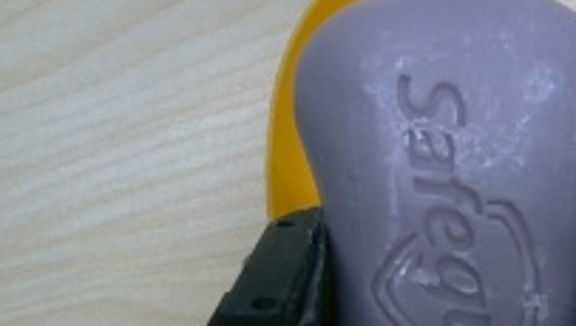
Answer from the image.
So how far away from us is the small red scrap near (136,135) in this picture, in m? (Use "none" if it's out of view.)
none
